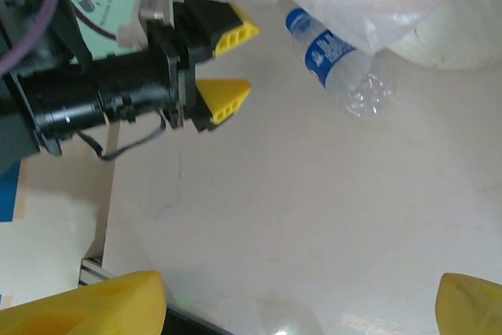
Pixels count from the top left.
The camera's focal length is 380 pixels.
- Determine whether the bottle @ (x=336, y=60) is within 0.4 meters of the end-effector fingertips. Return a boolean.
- true
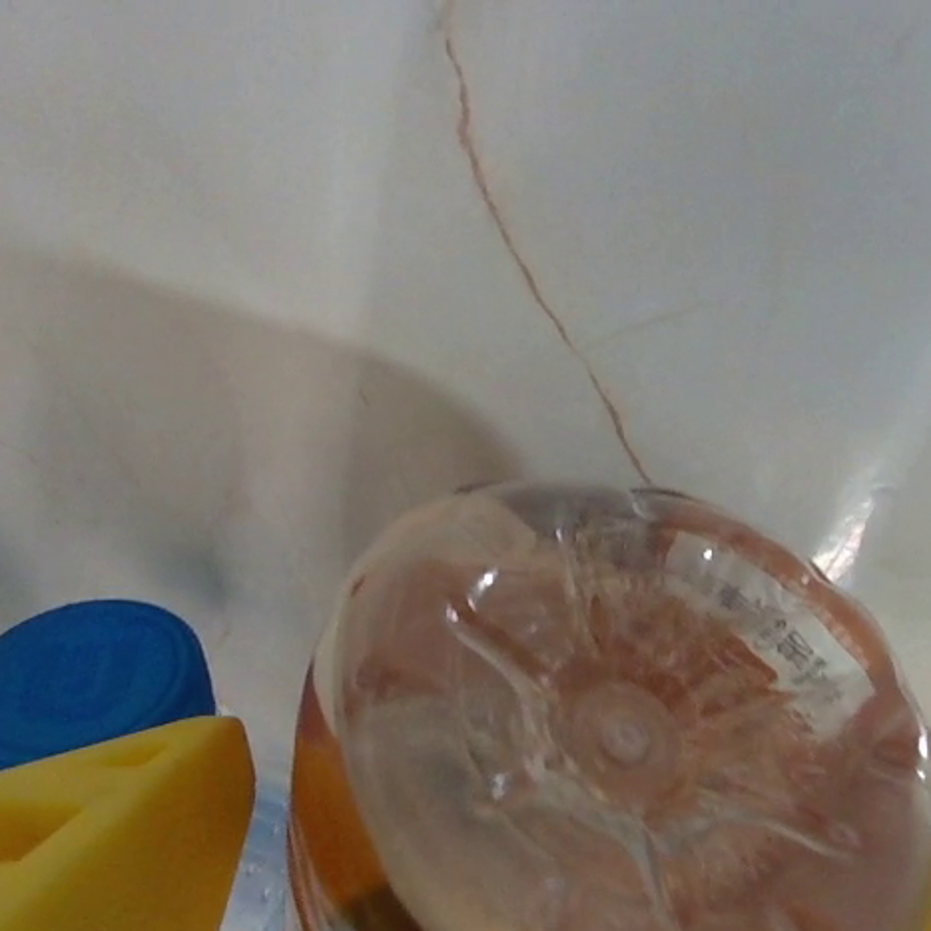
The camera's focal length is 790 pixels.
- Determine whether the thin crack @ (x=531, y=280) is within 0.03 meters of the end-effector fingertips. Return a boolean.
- false
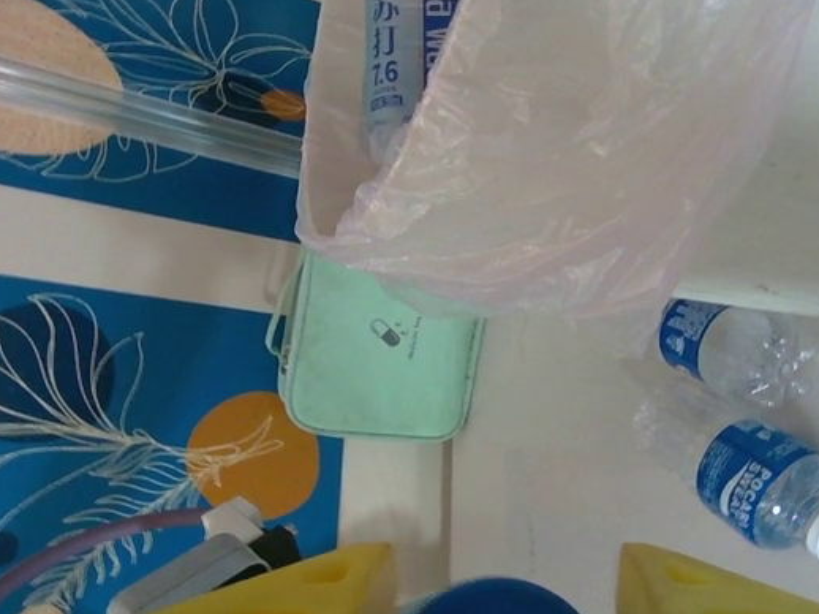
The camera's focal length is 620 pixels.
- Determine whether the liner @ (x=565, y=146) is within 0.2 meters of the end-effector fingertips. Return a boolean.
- true
